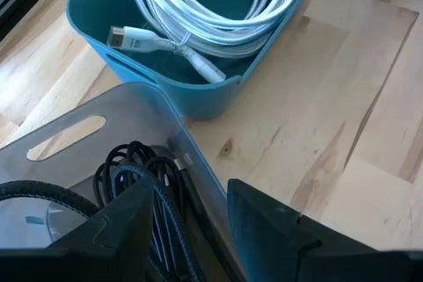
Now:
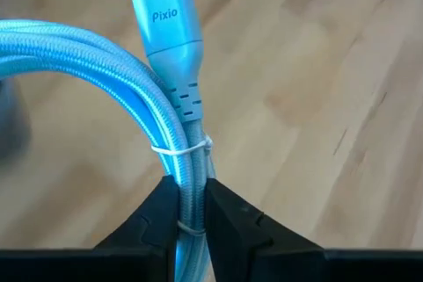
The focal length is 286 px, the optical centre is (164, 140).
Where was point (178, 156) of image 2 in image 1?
moved
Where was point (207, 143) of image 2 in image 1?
moved
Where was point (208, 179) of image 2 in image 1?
on the gripper
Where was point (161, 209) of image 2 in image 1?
on the gripper
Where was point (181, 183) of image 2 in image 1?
moved
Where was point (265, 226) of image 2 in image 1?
on the gripper
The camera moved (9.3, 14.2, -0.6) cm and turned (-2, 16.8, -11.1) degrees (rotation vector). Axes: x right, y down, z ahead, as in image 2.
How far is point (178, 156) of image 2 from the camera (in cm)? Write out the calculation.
In image 1: it moved, so can't triangulate
Depth by eye: about 9.4 cm
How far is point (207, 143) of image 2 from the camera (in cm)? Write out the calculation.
In image 1: it moved, so can't triangulate
Depth by eye: about 9.9 cm
